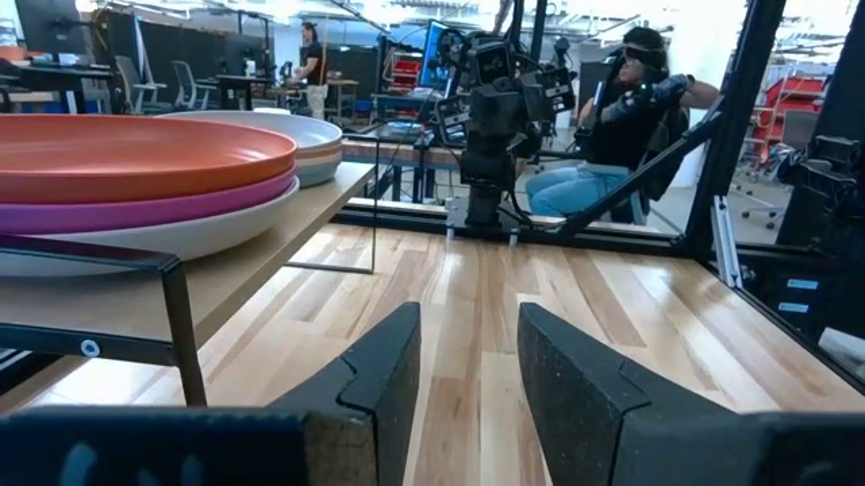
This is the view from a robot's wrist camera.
camera to the purple plate at pixel (25,218) distance pls
Answer: 0.160 meters
camera to the round terracotta plate at pixel (79,159) distance pls
Answer: 0.276 meters
gripper has to go right for the round terracotta plate at pixel (79,159)? Yes or no?
Answer: no
